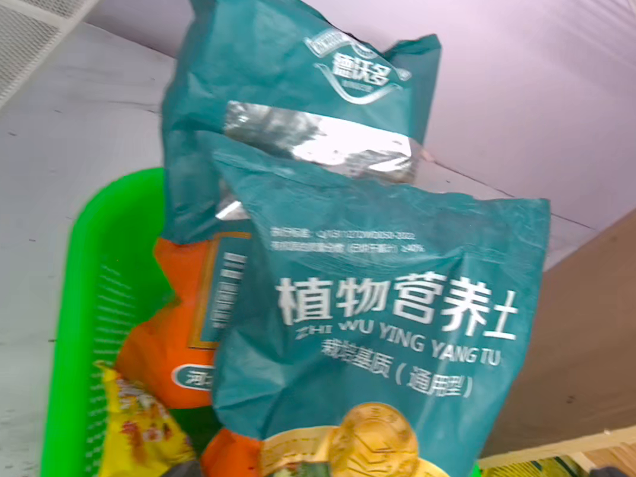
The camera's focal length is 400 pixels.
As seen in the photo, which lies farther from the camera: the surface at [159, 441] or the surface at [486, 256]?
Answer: the surface at [159, 441]
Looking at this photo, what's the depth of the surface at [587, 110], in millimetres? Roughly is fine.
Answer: roughly 466 mm
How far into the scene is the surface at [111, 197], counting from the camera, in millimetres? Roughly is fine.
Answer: roughly 341 mm
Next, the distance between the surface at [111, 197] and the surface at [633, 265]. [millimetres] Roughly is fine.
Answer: roughly 422 mm
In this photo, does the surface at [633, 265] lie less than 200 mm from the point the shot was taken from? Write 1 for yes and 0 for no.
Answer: 0
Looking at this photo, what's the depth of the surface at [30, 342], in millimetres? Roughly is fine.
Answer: roughly 370 mm
